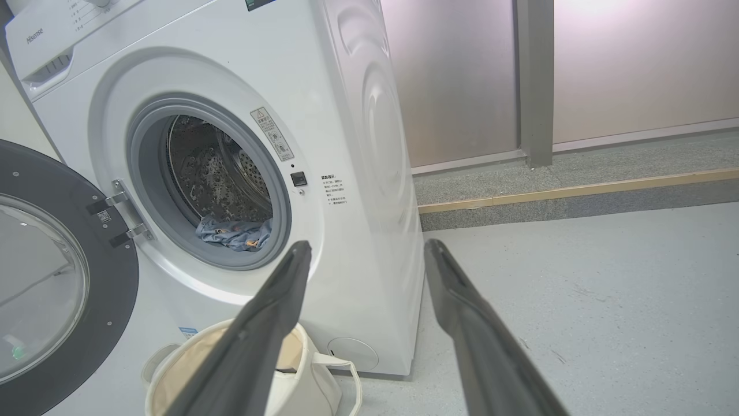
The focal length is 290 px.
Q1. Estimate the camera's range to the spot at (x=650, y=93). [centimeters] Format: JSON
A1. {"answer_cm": 101}

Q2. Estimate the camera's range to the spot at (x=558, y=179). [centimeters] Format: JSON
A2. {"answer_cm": 102}

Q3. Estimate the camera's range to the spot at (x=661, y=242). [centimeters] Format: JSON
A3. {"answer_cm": 77}

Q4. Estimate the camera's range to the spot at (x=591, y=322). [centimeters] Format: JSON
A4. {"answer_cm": 62}

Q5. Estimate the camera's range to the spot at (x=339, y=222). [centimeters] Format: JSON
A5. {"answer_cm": 44}

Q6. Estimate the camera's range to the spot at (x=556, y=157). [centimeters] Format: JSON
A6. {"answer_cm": 118}

